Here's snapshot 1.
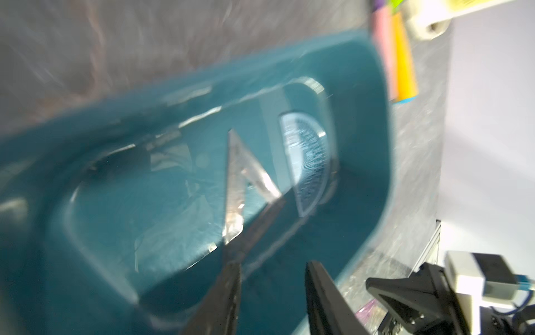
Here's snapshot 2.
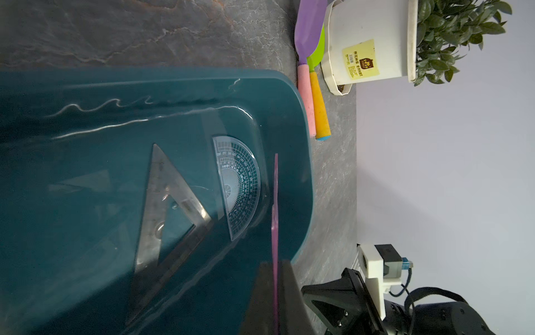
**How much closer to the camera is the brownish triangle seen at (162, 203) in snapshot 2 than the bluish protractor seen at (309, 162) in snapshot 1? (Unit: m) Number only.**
0.055

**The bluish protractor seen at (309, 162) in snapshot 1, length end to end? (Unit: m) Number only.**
0.100

